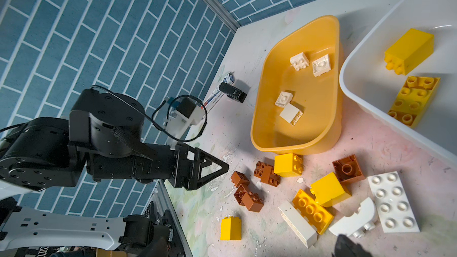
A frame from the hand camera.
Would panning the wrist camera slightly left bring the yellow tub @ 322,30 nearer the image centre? no
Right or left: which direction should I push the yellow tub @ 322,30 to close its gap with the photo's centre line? left
